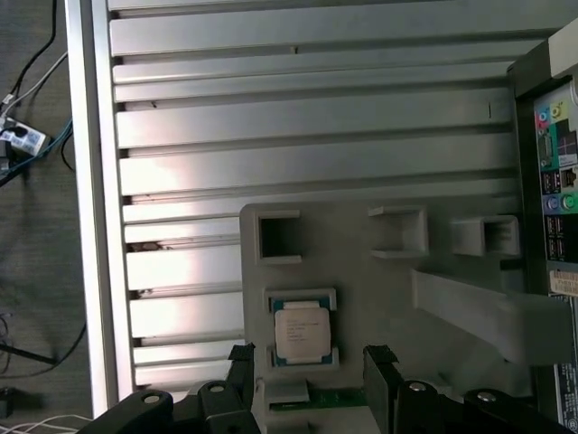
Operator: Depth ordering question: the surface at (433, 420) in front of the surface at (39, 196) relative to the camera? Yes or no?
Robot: Yes.
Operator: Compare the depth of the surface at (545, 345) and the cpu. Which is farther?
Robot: The cpu.
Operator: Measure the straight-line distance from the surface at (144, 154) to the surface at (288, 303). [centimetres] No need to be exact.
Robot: 17 cm.
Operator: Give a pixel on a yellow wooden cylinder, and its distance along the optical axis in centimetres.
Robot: Not visible.
